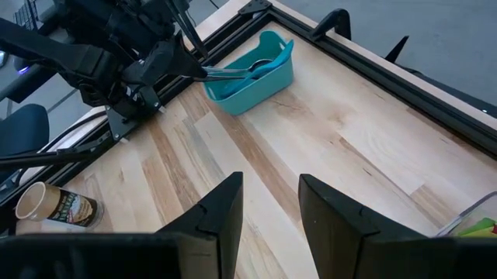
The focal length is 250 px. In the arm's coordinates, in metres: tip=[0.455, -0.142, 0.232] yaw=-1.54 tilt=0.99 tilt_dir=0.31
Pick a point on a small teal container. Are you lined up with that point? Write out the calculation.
Small teal container: pixel (262, 87)
Going straight down, the gripper lands at: (334, 258)
Gap right in the picture ≈ -0.067 m
Gap up in the picture ≈ 0.258 m
Picture right, in the arm's axes = (cos(yaw), sin(yaw)) = (cos(-1.54), sin(-1.54)) = (0.031, -1.000)
Picture up, in the arm's axes = (-sin(yaw), cos(yaw)) = (1.000, 0.031)
Move = gap right × picture right + gap up × picture up = -0.067 × (0.031, -1.000) + 0.258 × (1.000, 0.031) = (0.256, 0.075) m
New position = tip + move = (0.455, -0.142) + (0.256, 0.075) = (0.711, -0.067) m
Length of the move = √(0.256² + 0.075²) = 0.267 m
Lined up (within 0.02 m)? 0.267 ≥ 0.02, so no
